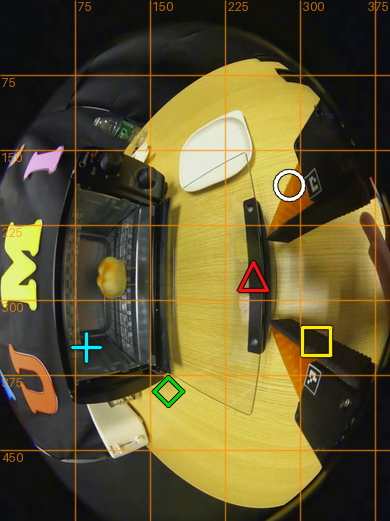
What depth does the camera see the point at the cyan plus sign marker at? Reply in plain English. It's 22.4 centimeters away.
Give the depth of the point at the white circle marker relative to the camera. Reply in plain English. It's 9.7 centimeters away.
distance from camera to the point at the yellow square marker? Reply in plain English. Close to 7.4 centimeters.
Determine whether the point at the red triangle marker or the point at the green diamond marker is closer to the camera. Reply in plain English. The point at the red triangle marker, it seems.
